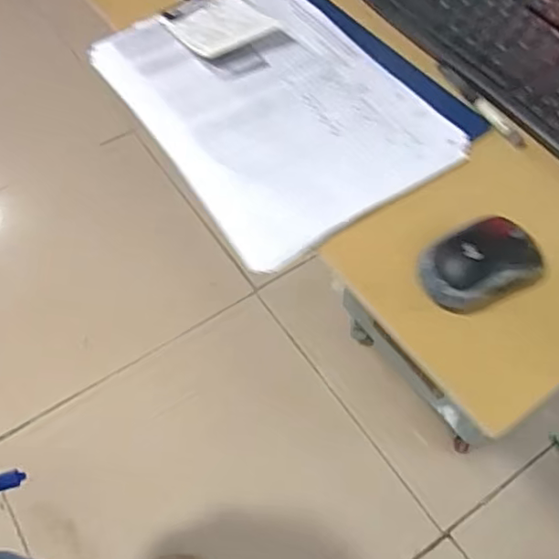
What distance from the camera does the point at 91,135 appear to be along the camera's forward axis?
216.1 centimetres

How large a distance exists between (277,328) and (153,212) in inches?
26.67

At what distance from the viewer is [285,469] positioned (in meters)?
1.44

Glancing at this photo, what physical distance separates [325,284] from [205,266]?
40.0 cm

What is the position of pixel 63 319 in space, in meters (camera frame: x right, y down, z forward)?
(-0.664, 0.123, 1.767)

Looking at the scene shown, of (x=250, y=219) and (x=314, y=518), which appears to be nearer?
(x=250, y=219)

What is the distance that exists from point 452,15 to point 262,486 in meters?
1.19

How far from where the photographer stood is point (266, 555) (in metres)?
1.32

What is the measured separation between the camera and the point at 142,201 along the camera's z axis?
1.98 metres

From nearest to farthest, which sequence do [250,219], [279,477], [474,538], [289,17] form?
[250,219] → [289,17] → [474,538] → [279,477]

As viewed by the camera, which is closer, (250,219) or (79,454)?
(250,219)

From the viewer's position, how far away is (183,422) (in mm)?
1517

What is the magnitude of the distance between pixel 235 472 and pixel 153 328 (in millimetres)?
474

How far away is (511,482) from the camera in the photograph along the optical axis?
1.34 m

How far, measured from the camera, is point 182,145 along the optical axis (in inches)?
18.69

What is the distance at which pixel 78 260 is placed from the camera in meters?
1.94

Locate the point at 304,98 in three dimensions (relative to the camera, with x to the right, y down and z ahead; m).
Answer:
(0.022, -0.160, 0.507)

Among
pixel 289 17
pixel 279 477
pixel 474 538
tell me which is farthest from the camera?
pixel 279 477

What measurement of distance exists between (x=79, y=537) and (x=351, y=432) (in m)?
0.70

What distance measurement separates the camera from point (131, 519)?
1382mm

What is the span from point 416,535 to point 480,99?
43.01 inches

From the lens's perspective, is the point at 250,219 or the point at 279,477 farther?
the point at 279,477

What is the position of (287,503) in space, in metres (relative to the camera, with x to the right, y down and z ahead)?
(0.020, 0.554, 1.396)
